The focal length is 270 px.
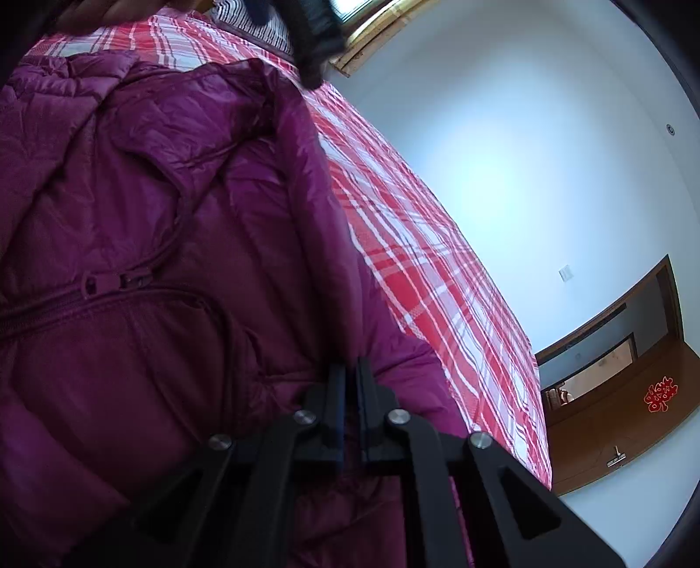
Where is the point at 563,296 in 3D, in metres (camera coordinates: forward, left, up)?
(1.441, -1.595, 0.009)

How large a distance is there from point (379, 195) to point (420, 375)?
0.281 meters

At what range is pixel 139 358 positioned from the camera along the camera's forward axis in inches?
2.54

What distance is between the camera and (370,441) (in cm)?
7.0

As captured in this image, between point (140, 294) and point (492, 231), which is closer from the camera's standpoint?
point (140, 294)

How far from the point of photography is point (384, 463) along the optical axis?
64mm

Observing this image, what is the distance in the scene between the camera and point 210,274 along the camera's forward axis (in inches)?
3.82

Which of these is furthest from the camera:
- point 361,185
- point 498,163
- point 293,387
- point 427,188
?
point 498,163

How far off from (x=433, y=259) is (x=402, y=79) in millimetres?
2090

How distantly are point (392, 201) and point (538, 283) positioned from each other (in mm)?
1770

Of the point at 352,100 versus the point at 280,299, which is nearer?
the point at 280,299

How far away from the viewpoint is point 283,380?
0.099 meters

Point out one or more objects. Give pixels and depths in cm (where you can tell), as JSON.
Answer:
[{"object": "plaid cover", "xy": [438, 279]}, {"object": "zipper", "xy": [65, 301]}, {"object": "jacket", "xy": [144, 262], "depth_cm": 7.6}]

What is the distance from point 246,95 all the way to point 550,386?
14.336 ft

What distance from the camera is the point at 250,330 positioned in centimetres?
9.8

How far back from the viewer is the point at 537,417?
393mm

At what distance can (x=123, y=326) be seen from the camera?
63 mm

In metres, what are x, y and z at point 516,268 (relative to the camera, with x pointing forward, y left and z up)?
(1.595, -1.234, 0.207)
